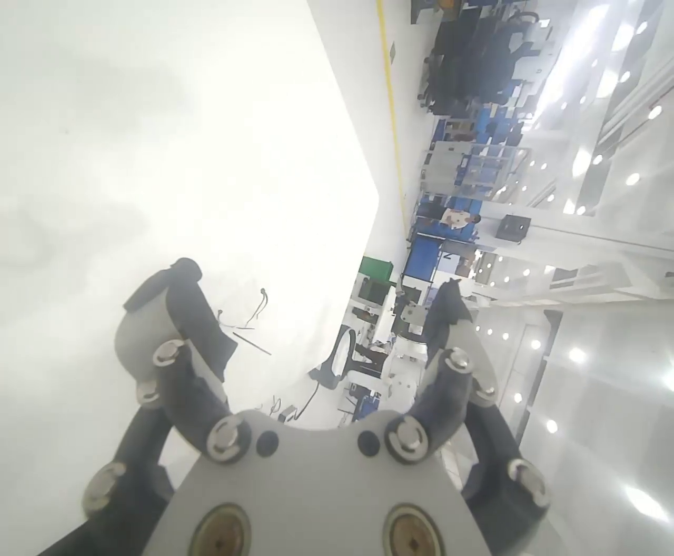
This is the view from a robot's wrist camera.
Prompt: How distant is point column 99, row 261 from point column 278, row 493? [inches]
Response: 8.3

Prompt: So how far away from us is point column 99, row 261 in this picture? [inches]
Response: 7.0

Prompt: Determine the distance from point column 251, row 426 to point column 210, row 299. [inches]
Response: 9.8

